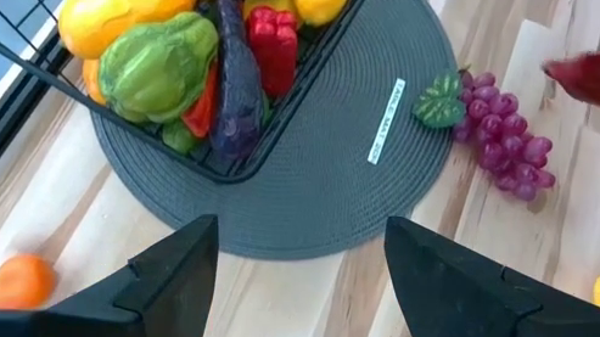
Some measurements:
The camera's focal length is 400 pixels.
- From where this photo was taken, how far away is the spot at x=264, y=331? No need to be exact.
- 33 cm
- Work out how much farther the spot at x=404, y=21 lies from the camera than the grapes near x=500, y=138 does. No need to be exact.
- 7 cm
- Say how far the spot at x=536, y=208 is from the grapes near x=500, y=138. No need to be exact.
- 9 cm
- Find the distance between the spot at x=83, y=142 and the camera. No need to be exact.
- 35 cm
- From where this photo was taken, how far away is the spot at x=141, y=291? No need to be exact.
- 6 cm
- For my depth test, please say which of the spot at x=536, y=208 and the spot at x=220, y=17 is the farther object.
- the spot at x=536, y=208
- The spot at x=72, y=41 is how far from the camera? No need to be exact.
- 28 cm
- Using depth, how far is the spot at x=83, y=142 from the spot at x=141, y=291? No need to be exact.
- 34 cm
